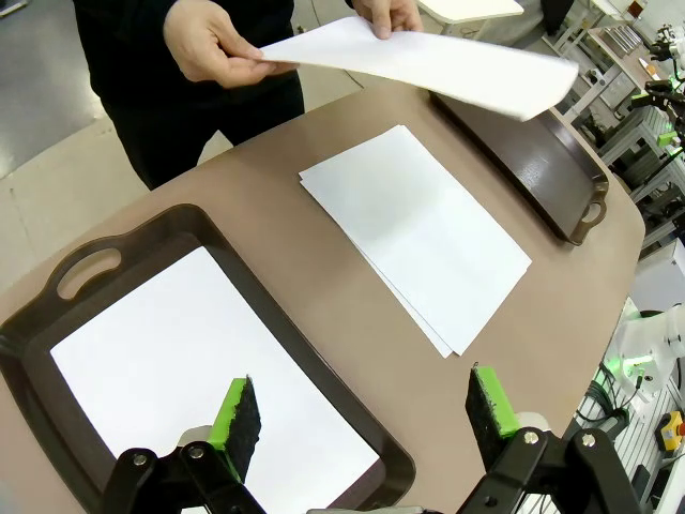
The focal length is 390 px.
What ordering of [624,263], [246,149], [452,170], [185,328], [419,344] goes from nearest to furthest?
[185,328]
[419,344]
[246,149]
[452,170]
[624,263]

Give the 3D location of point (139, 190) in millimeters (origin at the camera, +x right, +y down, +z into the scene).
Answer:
(-796, -279, 1370)

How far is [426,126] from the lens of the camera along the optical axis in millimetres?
598

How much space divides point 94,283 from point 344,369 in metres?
0.286

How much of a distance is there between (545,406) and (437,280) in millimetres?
239

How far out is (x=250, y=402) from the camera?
129 millimetres

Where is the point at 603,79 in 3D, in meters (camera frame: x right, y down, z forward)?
(1.310, -0.904, 1.463)

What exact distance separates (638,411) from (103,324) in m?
1.050

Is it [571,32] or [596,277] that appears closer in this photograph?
[596,277]

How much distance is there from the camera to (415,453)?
0.386 m

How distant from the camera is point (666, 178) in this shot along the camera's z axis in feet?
4.750

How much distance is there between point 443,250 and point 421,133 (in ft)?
0.677

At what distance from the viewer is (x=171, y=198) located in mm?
424

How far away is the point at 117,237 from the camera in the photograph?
1.181 ft

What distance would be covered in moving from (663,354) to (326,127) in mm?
830

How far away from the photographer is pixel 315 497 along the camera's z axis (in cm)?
33.5

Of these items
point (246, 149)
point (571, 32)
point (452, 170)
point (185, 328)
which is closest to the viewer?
point (185, 328)

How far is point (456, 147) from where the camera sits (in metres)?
0.599

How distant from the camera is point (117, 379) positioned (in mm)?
327

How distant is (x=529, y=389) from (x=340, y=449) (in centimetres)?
27.2

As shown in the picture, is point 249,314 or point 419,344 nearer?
point 249,314

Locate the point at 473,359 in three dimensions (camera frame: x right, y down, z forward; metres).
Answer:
(0.166, 0.123, 0.453)

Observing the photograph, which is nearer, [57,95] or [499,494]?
[499,494]
